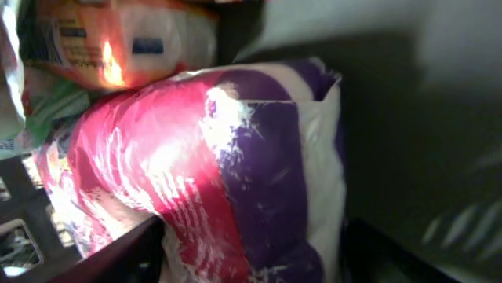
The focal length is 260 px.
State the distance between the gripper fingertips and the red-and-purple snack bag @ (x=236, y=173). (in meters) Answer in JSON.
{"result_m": 0.044}
